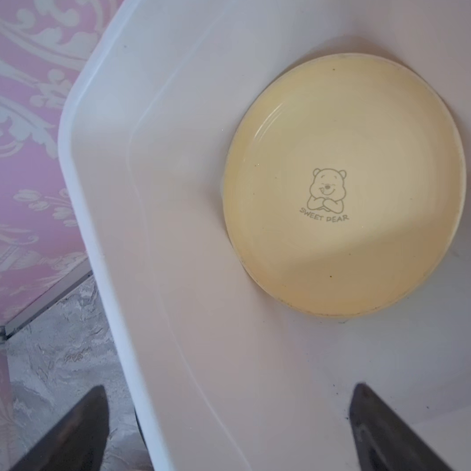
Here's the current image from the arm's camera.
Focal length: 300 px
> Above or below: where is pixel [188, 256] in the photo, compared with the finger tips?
above
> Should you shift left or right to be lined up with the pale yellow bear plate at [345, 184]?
right
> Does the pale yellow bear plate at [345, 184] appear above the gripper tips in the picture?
yes
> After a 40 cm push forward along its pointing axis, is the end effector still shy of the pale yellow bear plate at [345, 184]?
no
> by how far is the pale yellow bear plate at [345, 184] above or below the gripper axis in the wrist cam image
up by 0.7 cm
